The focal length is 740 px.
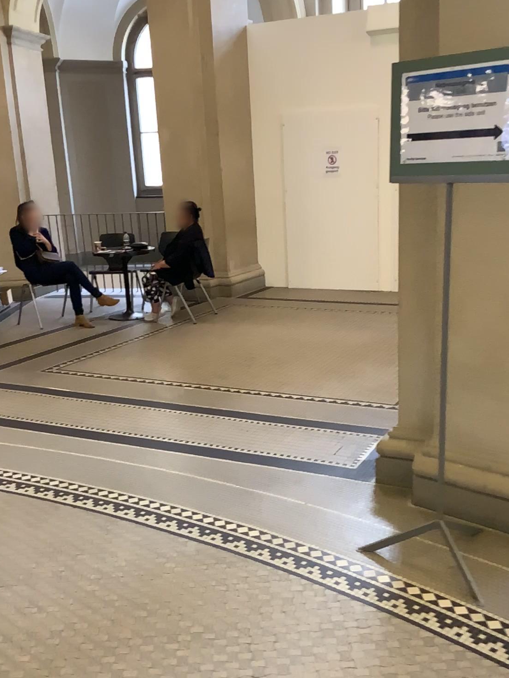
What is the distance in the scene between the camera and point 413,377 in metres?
3.37

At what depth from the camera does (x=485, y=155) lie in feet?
7.75

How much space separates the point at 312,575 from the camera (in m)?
2.73

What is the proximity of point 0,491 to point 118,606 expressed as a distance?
133 centimetres

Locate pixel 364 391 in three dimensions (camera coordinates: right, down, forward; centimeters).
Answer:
(71, 34, 476)

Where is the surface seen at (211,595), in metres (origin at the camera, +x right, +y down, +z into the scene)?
(-0.15, 0.92, 2.64)

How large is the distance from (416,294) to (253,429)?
1.52 metres

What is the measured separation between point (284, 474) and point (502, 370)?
125 cm

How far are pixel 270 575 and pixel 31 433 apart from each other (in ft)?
7.50

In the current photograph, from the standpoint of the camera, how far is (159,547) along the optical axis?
301cm

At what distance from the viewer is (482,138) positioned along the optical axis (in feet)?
7.77

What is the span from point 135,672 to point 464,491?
1547 millimetres

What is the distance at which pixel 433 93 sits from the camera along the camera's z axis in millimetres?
2439

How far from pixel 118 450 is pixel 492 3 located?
9.41 ft

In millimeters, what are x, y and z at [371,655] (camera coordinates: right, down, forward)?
(363, 984, 2265)

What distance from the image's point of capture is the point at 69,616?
8.44 ft

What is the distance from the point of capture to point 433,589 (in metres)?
2.59

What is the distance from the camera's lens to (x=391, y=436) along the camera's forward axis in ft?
11.6
